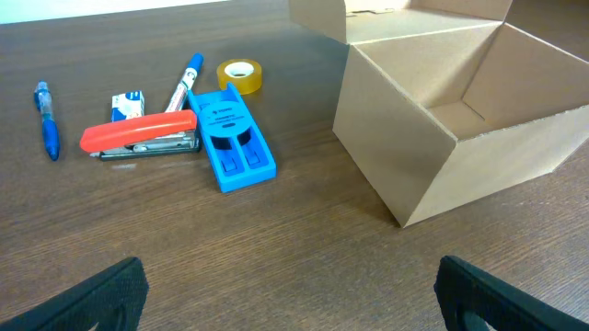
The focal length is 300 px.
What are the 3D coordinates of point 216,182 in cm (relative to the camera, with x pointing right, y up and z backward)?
(-7.3, -1.5, -27.9)

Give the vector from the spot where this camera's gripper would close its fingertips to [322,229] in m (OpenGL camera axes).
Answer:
(0.024, -0.020, -0.159)

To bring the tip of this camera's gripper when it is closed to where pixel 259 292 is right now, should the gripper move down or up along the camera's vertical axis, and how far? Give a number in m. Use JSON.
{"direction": "down", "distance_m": 0.058}

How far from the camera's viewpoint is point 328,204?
10.66 inches

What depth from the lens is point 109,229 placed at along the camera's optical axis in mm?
241

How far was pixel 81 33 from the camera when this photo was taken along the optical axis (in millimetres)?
448

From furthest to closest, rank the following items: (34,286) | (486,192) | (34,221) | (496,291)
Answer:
(486,192) > (34,221) > (34,286) > (496,291)

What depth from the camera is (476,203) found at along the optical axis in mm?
281

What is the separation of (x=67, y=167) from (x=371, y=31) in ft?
1.047

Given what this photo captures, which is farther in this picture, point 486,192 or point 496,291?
point 486,192

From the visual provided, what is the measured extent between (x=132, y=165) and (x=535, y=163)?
0.373 m

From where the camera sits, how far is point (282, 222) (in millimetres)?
256

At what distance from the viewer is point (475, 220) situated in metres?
0.269

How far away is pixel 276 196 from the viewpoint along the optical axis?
0.273 m

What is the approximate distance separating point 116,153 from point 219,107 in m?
0.108

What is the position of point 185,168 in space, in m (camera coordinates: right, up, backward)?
(-0.106, -0.002, -0.288)

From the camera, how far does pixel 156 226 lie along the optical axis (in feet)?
0.806

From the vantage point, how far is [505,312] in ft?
0.217

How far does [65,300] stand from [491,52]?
41.4cm

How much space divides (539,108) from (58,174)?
1.554 ft

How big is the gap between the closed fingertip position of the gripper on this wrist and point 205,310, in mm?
143

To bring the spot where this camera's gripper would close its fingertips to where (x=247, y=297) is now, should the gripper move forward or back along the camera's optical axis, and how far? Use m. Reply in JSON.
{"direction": "forward", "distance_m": 0.118}

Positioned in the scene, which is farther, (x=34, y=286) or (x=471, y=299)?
(x=34, y=286)

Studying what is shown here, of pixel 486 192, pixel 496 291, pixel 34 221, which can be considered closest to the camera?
pixel 496 291

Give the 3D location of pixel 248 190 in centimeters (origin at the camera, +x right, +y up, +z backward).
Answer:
(-4.3, -2.2, -27.5)

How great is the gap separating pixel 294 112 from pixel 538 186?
10.57 inches

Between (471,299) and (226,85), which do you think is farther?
(226,85)
